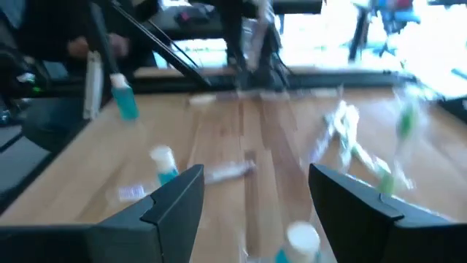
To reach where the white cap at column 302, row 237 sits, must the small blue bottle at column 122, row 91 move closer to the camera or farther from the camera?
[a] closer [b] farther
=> a
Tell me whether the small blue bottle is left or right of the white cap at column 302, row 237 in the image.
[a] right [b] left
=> b
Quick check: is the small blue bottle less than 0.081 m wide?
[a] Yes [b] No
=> a
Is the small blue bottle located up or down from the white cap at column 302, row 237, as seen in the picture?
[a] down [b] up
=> b
